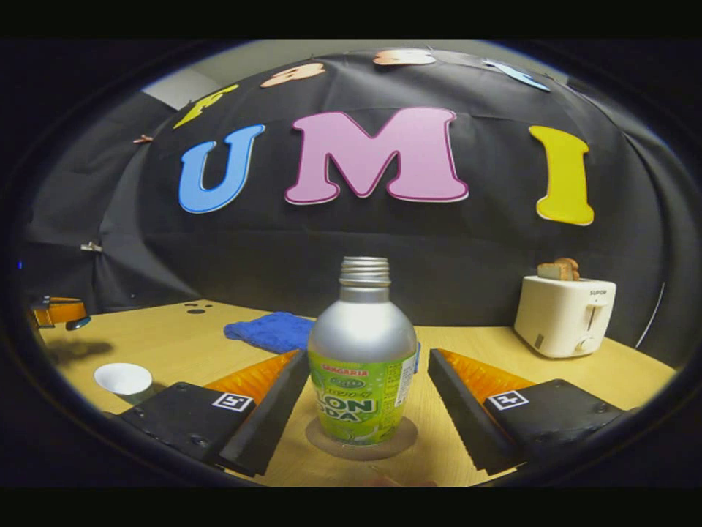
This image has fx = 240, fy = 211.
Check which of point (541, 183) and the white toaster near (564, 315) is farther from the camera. Point (541, 183)
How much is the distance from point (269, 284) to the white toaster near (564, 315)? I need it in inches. 23.7 in
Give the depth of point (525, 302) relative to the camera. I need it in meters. 0.372 m
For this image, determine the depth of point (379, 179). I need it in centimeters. 42.3 cm
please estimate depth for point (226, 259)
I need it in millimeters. 554 mm
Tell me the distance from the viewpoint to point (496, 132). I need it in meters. 0.346 m
